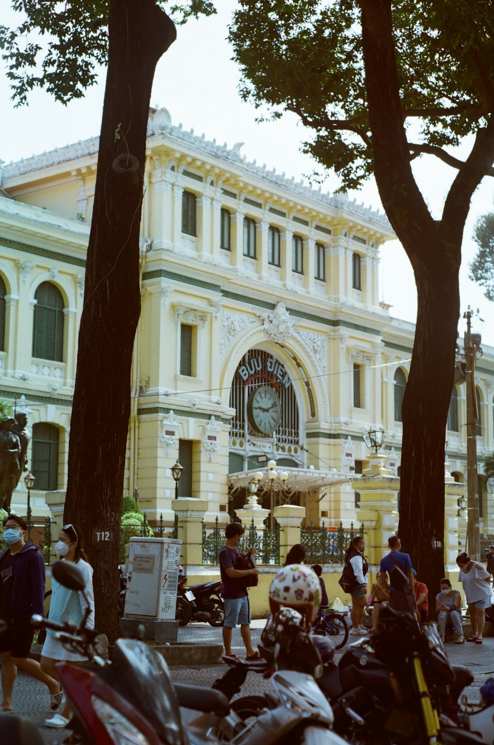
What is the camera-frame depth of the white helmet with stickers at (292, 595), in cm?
498.4
